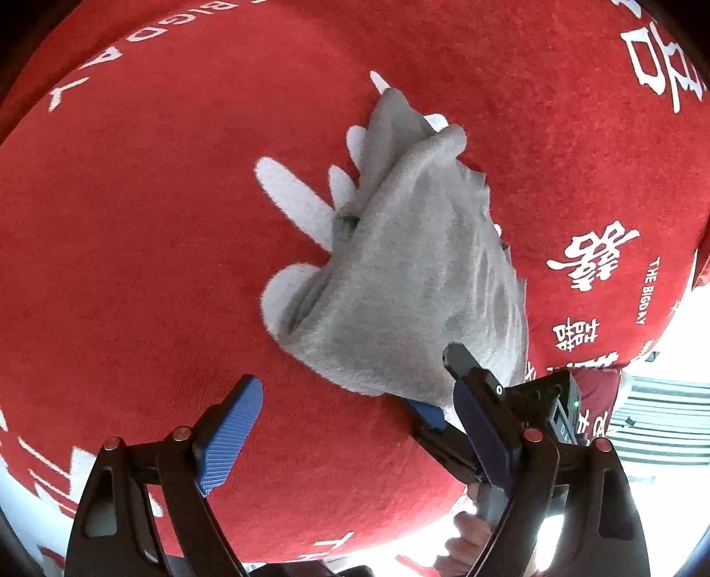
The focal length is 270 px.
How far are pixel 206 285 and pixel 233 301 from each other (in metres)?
0.017

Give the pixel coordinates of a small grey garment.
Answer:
(421,284)

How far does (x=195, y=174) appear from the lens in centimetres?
11.7

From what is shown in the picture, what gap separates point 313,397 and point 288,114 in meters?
0.191

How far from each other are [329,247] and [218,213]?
73mm

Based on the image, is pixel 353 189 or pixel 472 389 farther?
pixel 353 189

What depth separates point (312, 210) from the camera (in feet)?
0.538

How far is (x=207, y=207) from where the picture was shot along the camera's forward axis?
122 mm

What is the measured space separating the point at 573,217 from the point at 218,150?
1.448ft

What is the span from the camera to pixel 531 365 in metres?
0.614

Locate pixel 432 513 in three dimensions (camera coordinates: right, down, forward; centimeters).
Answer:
(10.8, 29.8, 29.0)

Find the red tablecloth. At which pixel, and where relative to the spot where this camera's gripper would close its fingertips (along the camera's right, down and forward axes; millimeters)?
[133,266], offset (-107, -52, -32)

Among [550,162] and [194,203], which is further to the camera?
[550,162]

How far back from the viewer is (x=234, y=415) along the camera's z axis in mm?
84

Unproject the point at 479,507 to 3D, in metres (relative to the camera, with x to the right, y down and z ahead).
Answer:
(0.085, 0.143, 0.135)

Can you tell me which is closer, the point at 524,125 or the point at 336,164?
the point at 336,164

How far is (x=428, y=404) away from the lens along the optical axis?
0.199 meters

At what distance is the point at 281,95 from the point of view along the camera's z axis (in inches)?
5.92

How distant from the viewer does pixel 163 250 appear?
108 millimetres
